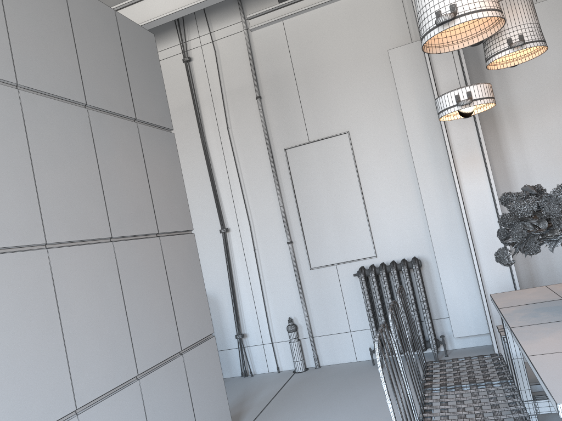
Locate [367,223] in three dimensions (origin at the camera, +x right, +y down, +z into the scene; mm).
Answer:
(894, 133, 5001)

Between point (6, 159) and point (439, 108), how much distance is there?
231 centimetres

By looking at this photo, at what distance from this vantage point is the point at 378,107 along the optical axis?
4.97 m

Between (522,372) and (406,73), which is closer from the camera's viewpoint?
(522,372)

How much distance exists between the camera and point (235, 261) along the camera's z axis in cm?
547

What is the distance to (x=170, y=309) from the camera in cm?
330

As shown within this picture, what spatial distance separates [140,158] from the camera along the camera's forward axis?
132 inches

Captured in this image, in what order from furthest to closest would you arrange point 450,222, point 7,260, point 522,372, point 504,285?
1. point 450,222
2. point 504,285
3. point 522,372
4. point 7,260

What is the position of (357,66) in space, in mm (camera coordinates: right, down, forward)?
(792, -1496, 5035)

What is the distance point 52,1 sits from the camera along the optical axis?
2847 millimetres

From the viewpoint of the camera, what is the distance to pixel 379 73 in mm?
4967

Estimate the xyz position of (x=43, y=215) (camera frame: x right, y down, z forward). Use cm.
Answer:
(-118, 3, 242)

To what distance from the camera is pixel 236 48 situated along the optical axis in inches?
214

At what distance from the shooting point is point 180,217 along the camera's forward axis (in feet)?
12.1

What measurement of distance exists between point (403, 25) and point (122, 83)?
2951 millimetres

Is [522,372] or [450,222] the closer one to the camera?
[522,372]

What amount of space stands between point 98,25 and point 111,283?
5.65ft

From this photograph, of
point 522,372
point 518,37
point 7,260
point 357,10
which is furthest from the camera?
point 357,10

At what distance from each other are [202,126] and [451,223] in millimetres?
2891

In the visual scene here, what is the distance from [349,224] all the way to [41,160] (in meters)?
3.24

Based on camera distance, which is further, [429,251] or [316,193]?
[316,193]

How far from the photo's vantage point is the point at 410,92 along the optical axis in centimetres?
471

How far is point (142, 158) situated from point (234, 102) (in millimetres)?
2278
